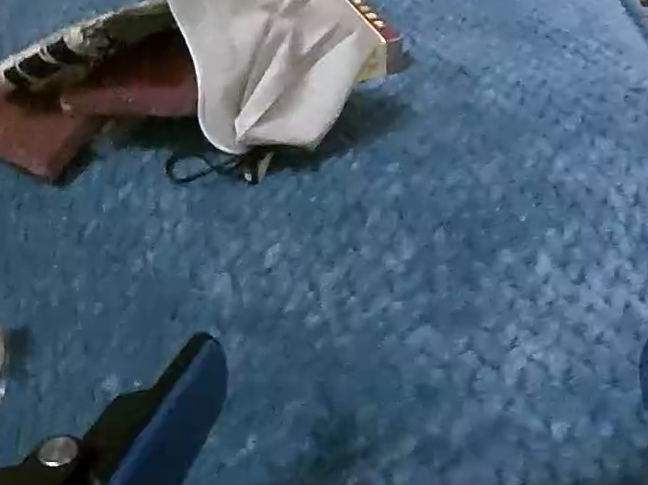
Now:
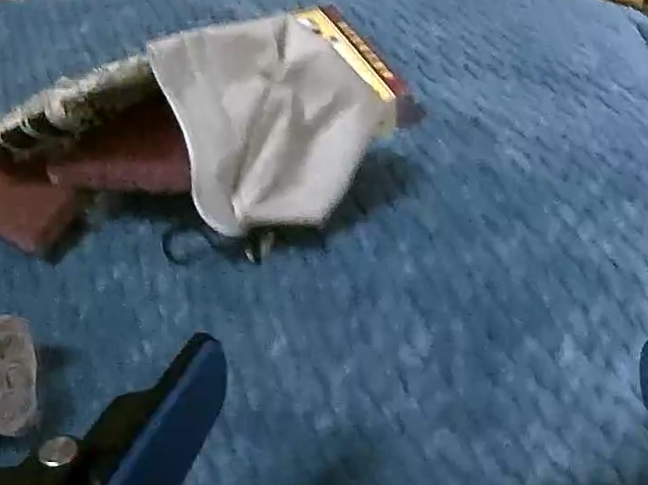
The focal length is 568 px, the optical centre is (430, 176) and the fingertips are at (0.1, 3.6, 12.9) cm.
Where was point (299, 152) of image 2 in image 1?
[297, 78]
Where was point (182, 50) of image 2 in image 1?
out of view
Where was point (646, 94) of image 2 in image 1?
[622, 50]
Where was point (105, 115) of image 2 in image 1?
[119, 44]
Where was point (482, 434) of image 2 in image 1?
[461, 330]
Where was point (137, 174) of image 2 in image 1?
[146, 99]
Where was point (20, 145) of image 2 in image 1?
[37, 74]
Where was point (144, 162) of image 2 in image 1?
[154, 88]
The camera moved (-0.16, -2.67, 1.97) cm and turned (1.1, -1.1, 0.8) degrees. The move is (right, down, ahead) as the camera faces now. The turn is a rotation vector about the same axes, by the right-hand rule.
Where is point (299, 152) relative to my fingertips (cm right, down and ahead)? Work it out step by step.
Match in image 1: (297, 78)
Lens distortion: small
Corrected for the turn = (297, 78) rotated by (-1.1, 1.1, -0.8) degrees = (308, 91)
Disparity in y = 91 - 152 = -61 px
Pixels from centre = 91 - 176 = -85 px
Depth = (focal length × move down - pixels from centre × move ahead) / disparity = (568 × (-2.67) - (-85) × 1.97) / (-61) = (-1516.56 - (-167.45)) / (-61) = -1349.11 / (-61) = 22.1 cm
Right of the camera = (x - centre x) × depth / focal length = (299 - 430) × 22.1 / 568 = -5.1 cm
Down from the camera = (y - centre y) × depth / focal length = (152 - 176) × 22.1 / 568 = -0.9 cm
Offset = (right, down, depth) - fingertips = (-5.1, -0.9, 22.1) - (0.1, 3.6, 12.9) = (-5.2, -4.5, 9.2) cm
Would closing now pinch that exact spot? no
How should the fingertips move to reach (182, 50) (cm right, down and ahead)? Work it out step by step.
Match in image 1: out of view, so can't triangulate
Depth by eye ≈ 18.7 cm
Right of the camera ≈ -8.9 cm
Down from the camera ≈ -4.6 cm
Offset = (right, down, depth) - fingertips = (-8.9, -4.6, 18.7) - (0.1, 3.6, 12.9) = (-9.0, -8.2, 5.8) cm
Would closing now pinch that exact spot? no
